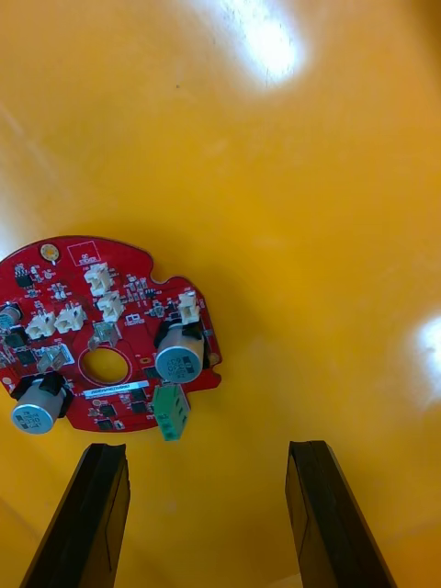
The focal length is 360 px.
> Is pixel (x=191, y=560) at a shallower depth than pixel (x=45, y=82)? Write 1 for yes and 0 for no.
0
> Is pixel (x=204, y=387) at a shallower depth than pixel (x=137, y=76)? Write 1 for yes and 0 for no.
0
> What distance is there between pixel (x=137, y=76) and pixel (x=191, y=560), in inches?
The distance is about 8.7 inches.
